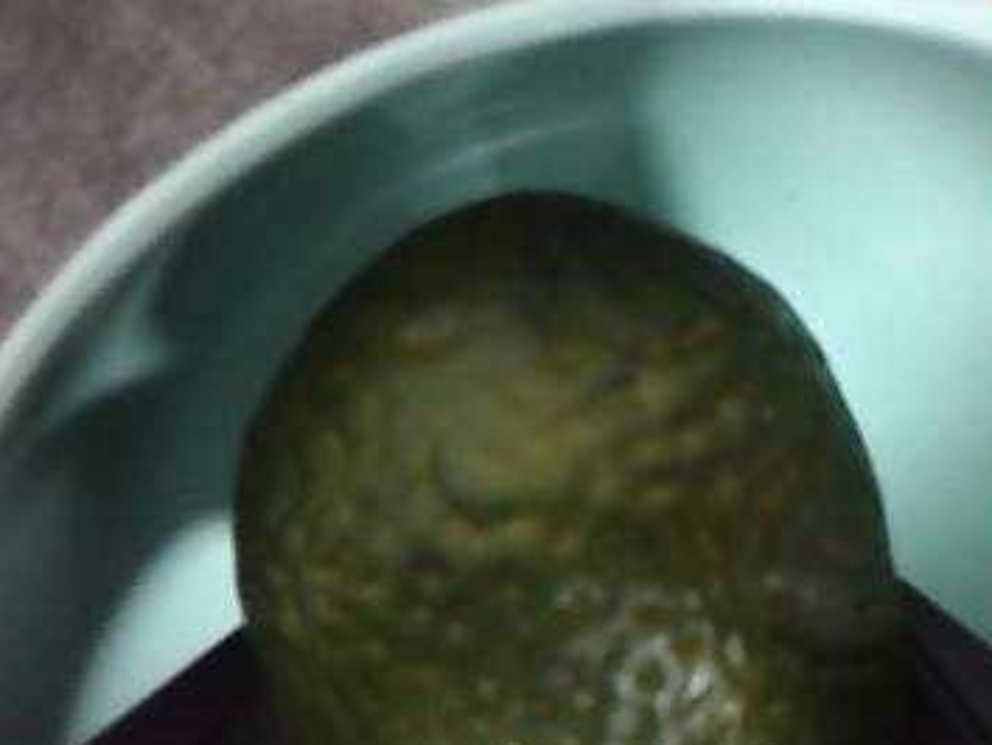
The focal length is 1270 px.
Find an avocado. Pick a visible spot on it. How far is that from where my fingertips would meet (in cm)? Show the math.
Where the fingertips would meet: at (610, 620), depth ~ 12.3 cm
Avocado: at (570, 586), depth ~ 8.5 cm
Ahead = object depth - fingertip depth = 8.5 - 12.3 = -3.8 cm
Right of the fingertips ~ -0.3 cm
Down from the fingertips ~ -1.1 cm
Distance = sqrt(ahead**2 + right**2 + down**2) = sqrt((-3.8)**2 + (-0.3)**2 + (-1.1)**2) = 4.0 cm
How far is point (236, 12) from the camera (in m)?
0.131
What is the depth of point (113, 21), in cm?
12.9
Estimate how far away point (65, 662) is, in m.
0.141
